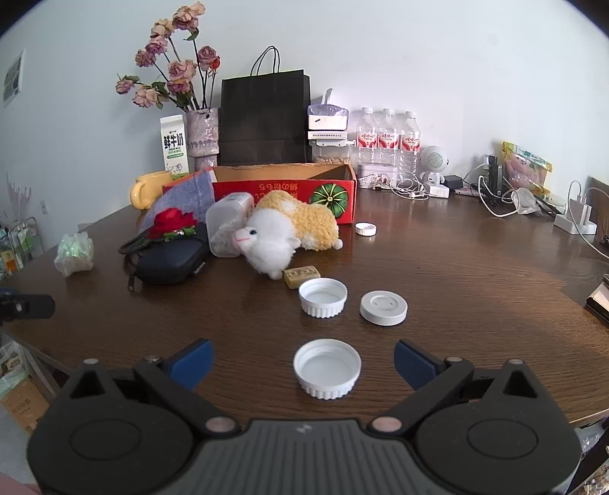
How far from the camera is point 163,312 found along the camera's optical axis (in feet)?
0.789

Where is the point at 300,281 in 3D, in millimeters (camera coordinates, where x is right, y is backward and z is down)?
(-5, -271, 6)

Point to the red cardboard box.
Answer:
(254, 186)

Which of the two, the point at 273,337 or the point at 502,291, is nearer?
the point at 273,337

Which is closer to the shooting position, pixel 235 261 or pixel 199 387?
pixel 199 387

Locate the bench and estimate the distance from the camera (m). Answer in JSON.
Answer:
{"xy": [476, 304], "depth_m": 0.245}

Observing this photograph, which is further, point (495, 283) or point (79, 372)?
point (495, 283)

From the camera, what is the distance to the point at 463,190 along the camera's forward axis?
718 millimetres

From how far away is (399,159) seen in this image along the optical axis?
2.422ft

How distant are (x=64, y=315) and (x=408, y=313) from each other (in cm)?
35.8

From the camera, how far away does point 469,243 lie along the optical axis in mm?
383

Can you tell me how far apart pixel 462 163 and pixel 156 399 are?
3.079ft

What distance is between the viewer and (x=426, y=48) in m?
0.584

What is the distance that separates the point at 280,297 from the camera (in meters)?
0.262

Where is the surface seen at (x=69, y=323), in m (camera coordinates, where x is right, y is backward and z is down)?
(-0.247, -0.215, 0.051)

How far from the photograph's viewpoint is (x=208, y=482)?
0.122ft

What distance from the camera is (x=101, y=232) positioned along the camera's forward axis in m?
0.472

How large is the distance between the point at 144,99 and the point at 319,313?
78.4cm

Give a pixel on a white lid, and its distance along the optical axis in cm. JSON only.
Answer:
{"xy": [327, 367], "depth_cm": 17.5}

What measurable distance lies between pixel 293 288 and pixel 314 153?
553 mm
